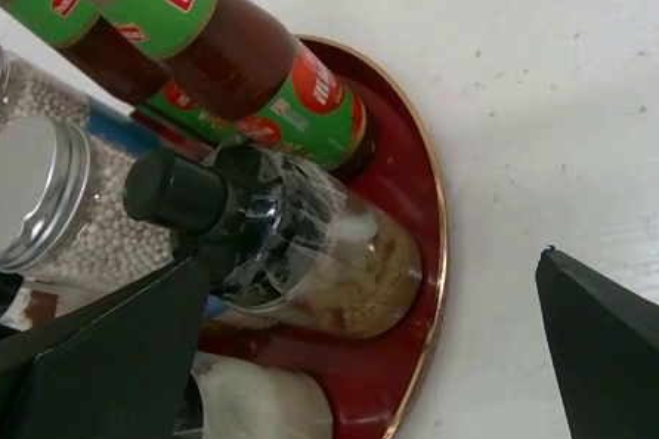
**Question:** Which is nearer to the fingertips of the gripper, the sauce bottles seen at x=210, y=25 or the dark-lidded jar seen at x=299, y=232?
**Answer:** The dark-lidded jar

